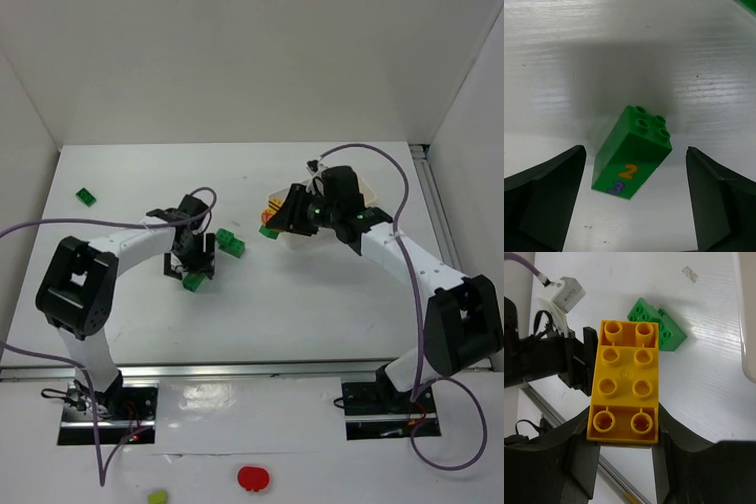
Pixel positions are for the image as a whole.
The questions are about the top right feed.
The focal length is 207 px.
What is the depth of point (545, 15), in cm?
10.9
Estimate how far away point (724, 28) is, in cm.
11.9
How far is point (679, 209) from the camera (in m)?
0.223
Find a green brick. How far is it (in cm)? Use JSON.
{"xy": [632, 151], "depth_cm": 12.7}
